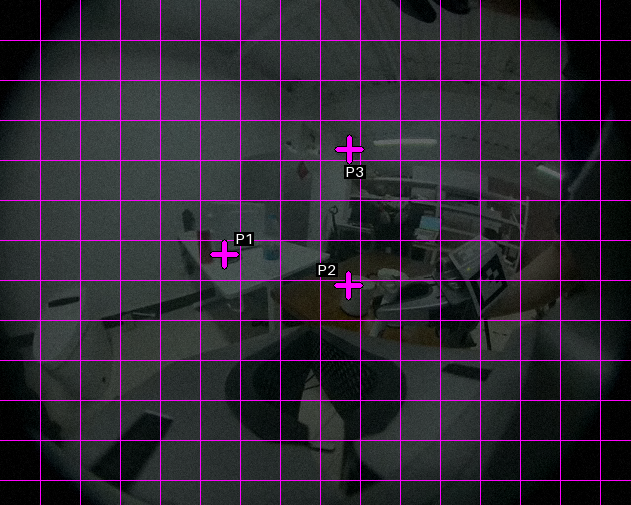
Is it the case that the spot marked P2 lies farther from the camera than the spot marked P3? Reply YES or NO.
NO
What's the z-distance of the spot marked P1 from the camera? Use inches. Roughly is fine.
23
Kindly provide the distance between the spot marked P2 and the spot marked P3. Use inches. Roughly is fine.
153
